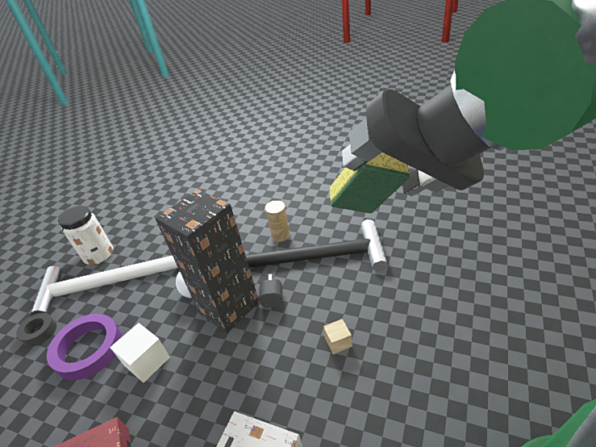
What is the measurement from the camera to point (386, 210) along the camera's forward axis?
83.4cm

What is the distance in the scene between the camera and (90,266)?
81.4 centimetres

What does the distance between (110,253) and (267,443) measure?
1.726 feet

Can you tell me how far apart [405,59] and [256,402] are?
1.289 meters

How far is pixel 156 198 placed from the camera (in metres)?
0.968

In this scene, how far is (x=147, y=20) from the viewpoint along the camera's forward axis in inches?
57.81

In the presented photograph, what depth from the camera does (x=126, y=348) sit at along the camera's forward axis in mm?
591

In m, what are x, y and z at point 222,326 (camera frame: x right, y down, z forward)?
(-0.121, 0.164, 0.644)

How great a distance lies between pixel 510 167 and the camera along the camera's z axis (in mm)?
892

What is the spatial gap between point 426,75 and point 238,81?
25.57 inches

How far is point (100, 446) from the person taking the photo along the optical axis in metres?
0.500

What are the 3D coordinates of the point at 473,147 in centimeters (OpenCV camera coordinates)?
(15.3, -6.7, 35.4)

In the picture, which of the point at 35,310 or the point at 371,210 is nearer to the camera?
the point at 371,210

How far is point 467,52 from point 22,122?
1573 mm

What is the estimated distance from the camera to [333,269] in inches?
28.62

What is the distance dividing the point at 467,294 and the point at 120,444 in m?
0.541

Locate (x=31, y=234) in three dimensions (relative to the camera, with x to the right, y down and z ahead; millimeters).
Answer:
(-603, 25, 922)

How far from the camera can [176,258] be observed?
0.592 m

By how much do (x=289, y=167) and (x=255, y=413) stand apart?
1.982 feet
